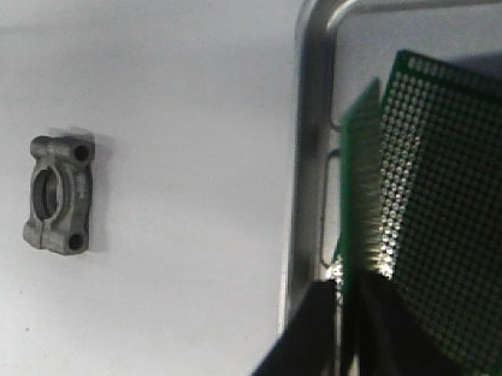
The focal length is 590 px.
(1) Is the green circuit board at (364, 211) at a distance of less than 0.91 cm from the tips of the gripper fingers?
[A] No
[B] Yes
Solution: A
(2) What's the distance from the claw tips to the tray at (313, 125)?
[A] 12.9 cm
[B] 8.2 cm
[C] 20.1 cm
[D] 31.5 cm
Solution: B
